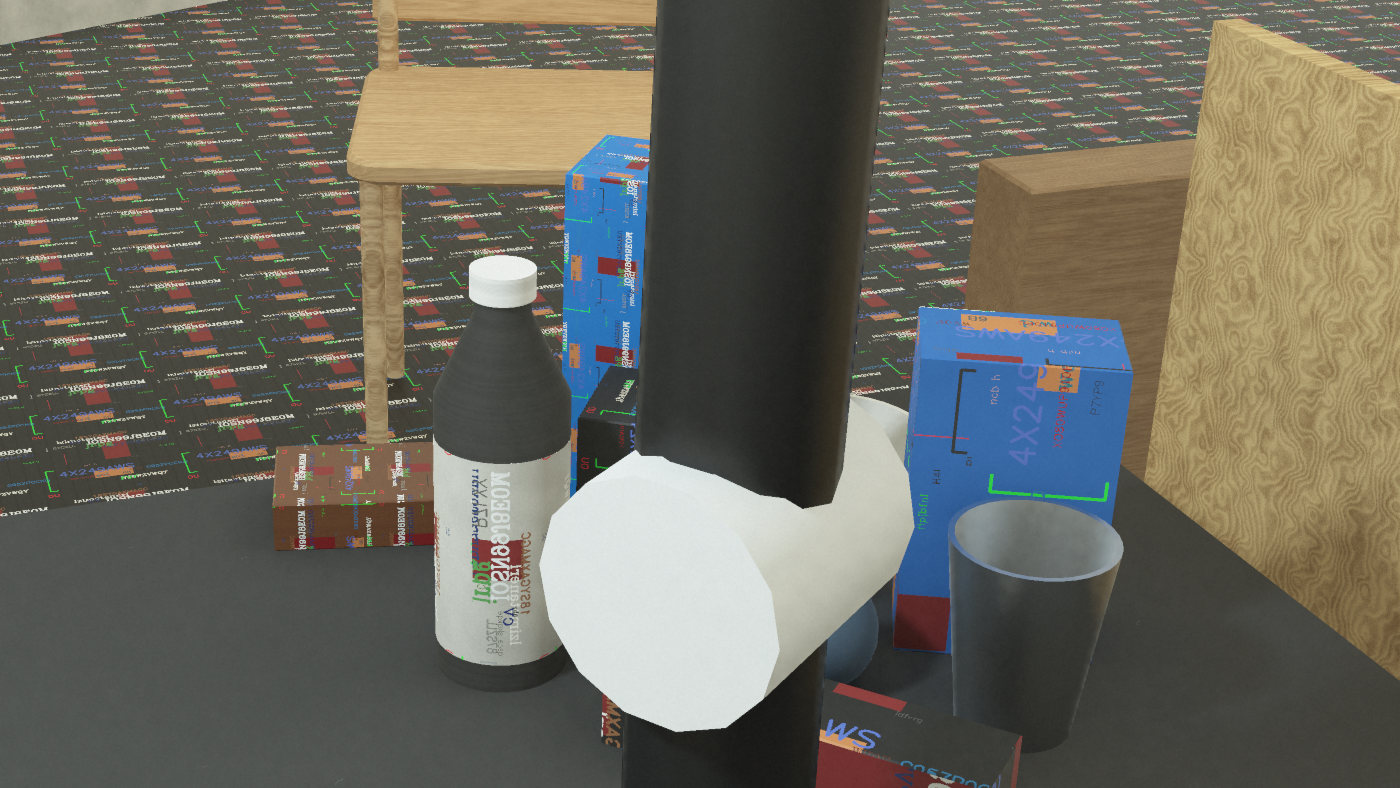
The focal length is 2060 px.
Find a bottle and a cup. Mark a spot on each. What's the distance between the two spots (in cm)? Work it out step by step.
Bottle: pixel (498, 486), depth ≈ 92.0 cm
Cup: pixel (1027, 619), depth ≈ 90.0 cm
Offset in the image plane ≈ 24.0 cm
Depth offset = 92.0 − 90.0 = 2.0 cm
Total distance = √(offset in the image plane² + depth offset²) = √(24.0² + 2.0²) = 24.1 cm
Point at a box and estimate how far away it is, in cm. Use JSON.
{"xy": [1002, 436], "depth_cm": 96.2}
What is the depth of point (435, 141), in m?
2.537
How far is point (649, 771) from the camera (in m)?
0.725
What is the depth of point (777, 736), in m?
0.712
